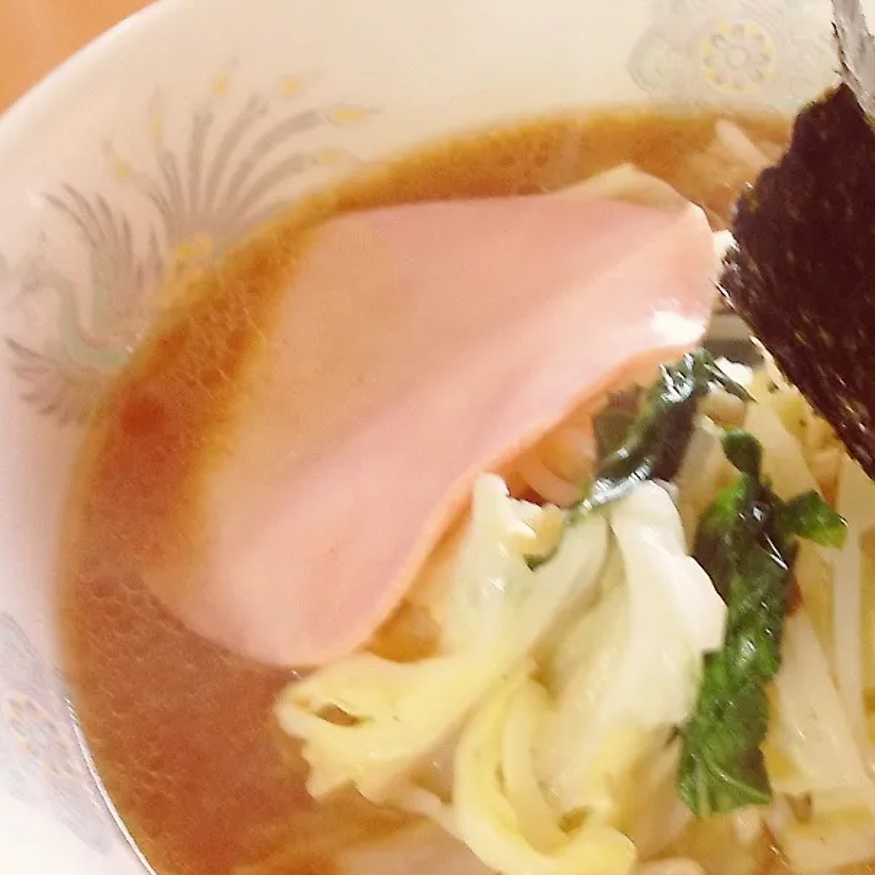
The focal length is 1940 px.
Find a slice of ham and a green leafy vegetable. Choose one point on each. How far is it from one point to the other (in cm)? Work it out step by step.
Slice of ham: pixel (412, 401), depth ~ 27.4 cm
Green leafy vegetable: pixel (749, 629), depth ~ 23.7 cm
Offset in the image plane ~ 5.5 cm
Depth offset = 27.4 - 23.7 = 3.7 cm
Straight-line distance = sqrt(offset in the image plane**2 + depth offset**2) = sqrt(5.5**2 + 3.7**2) = 6.6 cm
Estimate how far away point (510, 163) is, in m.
0.31
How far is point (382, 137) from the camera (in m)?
0.31
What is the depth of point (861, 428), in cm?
22.0
